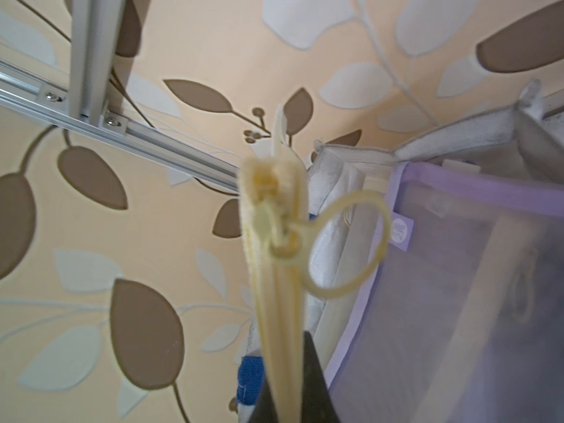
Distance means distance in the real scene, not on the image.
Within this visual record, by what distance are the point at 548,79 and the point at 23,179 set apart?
626 millimetres

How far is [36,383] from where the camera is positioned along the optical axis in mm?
262

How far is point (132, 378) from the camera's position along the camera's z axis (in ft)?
1.018

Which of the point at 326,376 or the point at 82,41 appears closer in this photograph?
the point at 326,376

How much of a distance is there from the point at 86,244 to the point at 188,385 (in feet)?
0.752

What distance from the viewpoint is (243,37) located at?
24.1cm

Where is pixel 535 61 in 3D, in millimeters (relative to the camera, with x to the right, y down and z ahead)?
(275, -152, 239)

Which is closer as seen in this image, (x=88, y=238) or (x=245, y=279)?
(x=88, y=238)

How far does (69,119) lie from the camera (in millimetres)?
319

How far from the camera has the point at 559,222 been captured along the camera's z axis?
9.0cm

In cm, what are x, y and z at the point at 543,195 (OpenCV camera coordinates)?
(11.1, -0.6, 9.4)

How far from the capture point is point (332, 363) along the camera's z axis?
191 millimetres

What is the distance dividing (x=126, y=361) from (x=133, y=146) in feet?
0.911

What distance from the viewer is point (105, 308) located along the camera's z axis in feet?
1.025

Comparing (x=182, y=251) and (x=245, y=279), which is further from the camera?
(x=245, y=279)

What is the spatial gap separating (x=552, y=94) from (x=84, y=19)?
0.494 metres

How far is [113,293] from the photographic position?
32.2cm
